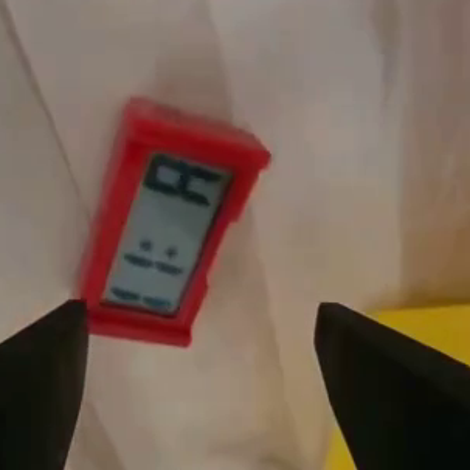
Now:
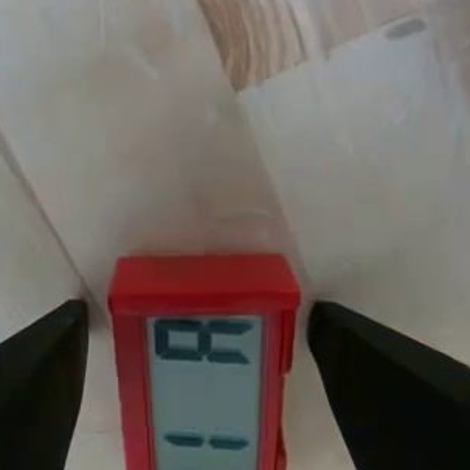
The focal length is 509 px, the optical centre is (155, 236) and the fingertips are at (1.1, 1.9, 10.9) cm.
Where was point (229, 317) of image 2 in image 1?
[208, 167]
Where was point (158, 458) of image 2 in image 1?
[112, 271]
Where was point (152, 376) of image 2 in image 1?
[135, 199]
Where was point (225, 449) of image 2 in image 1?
[165, 273]
